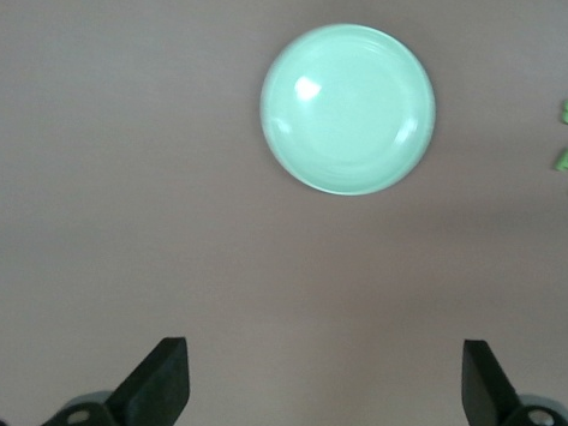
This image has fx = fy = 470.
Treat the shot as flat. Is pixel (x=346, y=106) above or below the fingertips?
above

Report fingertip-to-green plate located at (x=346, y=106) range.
roughly 43.9 centimetres

